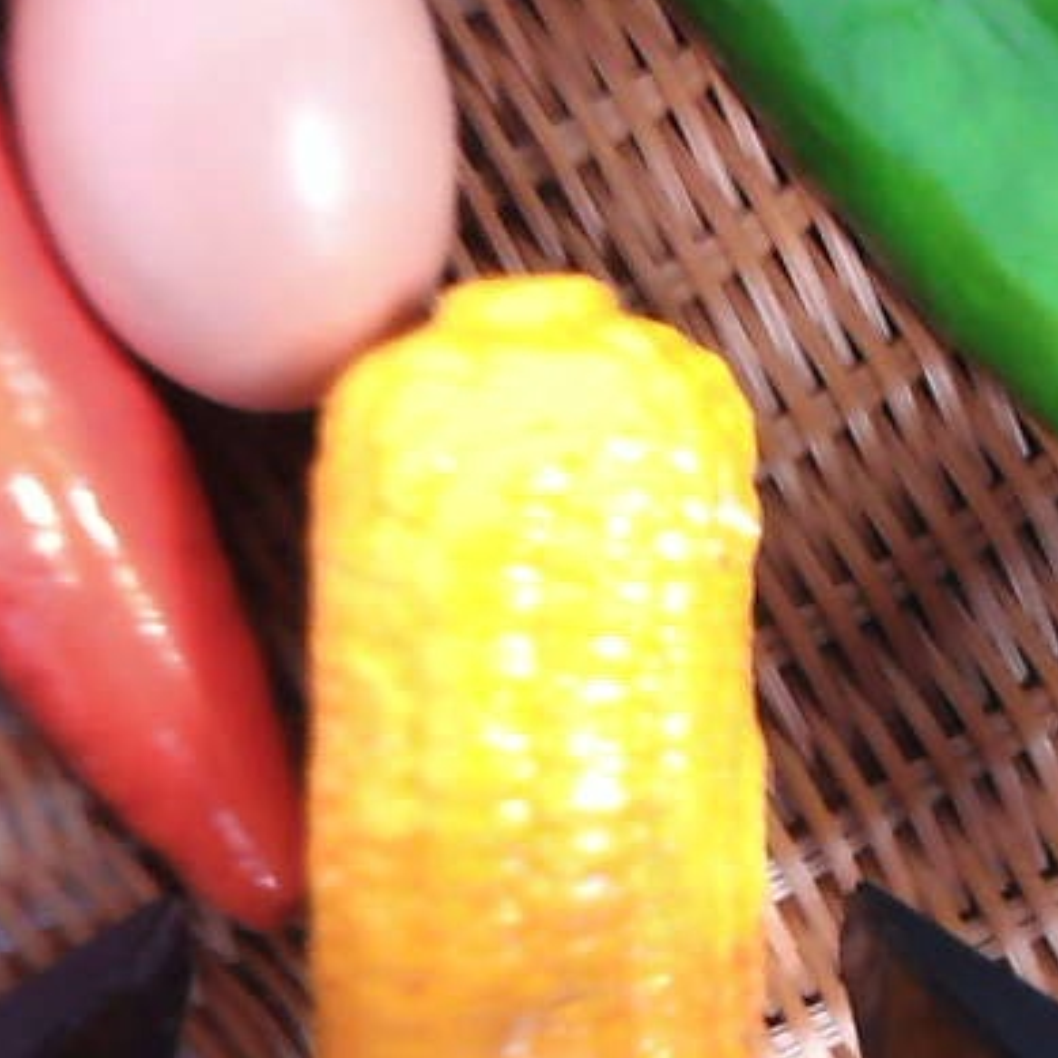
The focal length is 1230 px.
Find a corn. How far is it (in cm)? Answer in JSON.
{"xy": [539, 814], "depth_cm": 10.7}
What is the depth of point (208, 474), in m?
0.148
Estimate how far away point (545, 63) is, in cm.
15.1
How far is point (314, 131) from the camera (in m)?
0.119
